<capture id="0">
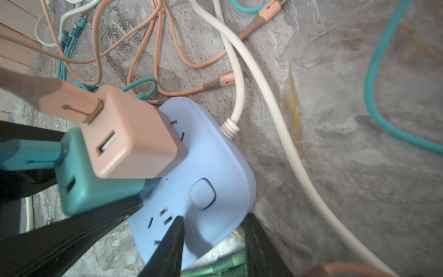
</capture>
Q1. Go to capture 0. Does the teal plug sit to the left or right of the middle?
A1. left

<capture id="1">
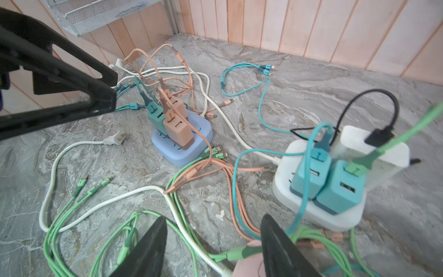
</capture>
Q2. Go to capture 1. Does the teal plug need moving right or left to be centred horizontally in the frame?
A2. left

